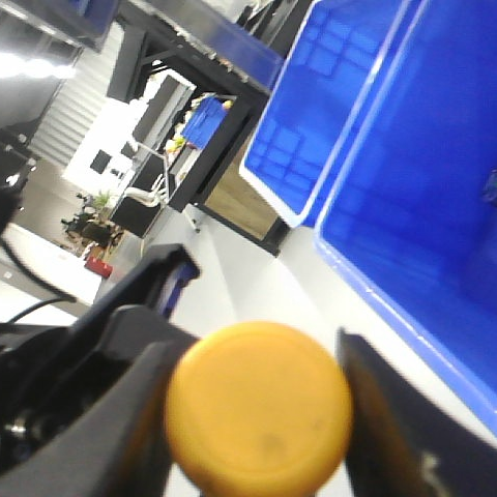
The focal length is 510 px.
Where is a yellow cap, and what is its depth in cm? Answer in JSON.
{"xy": [259, 406], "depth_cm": 10.0}
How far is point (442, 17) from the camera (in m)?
0.449
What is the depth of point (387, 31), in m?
0.794
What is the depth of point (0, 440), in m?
0.156
